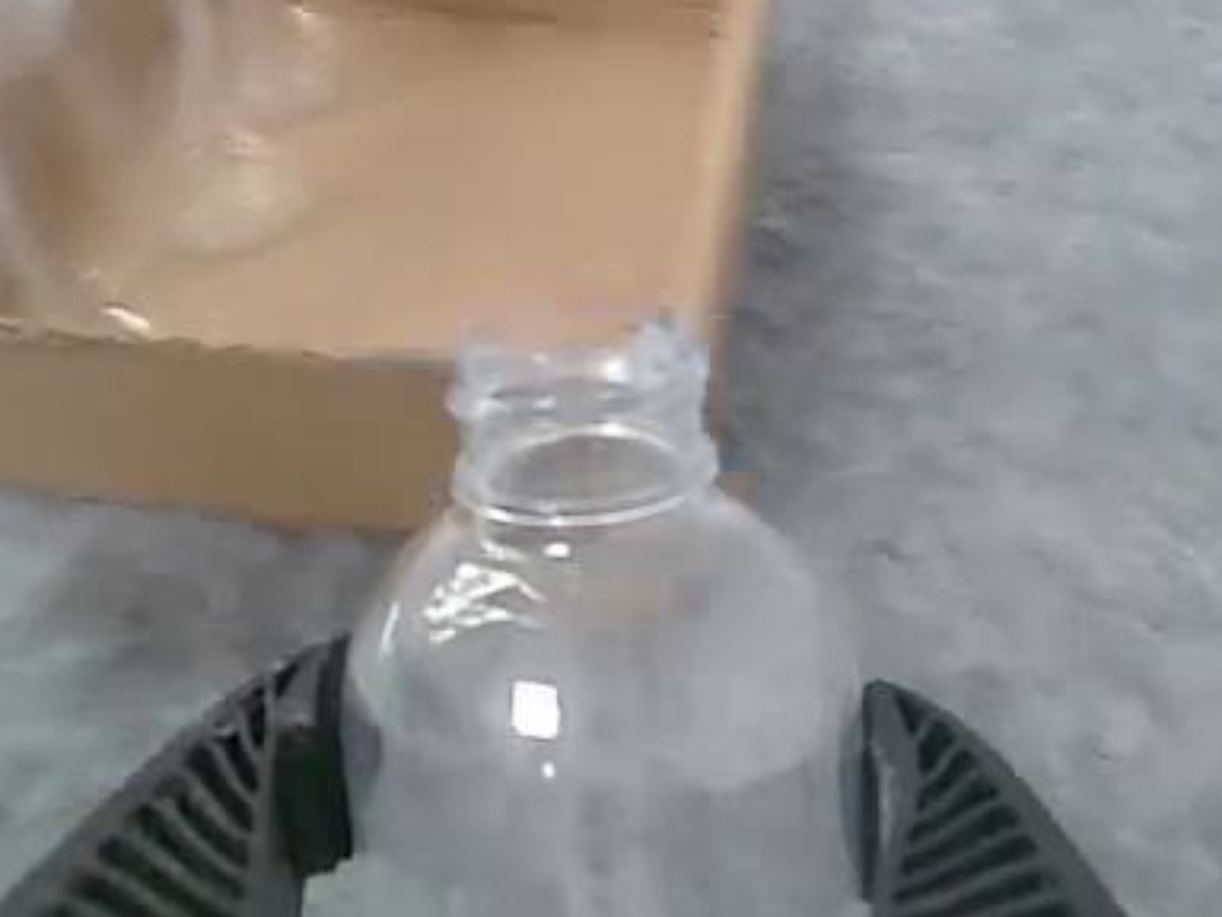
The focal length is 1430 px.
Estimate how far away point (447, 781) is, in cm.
11.9
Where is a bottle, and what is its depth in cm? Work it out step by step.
Location: (603, 692)
Opposite edges: (348, 753), (841, 753)
Apparent size = 841 - 348 = 493 px
Real size ≈ 4.2 cm
Distance from the camera = focal length * real size / apparent size = 1430 * 4.2 / 493 = 12.2 cm
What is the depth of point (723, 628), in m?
0.121
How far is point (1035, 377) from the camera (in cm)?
31.5
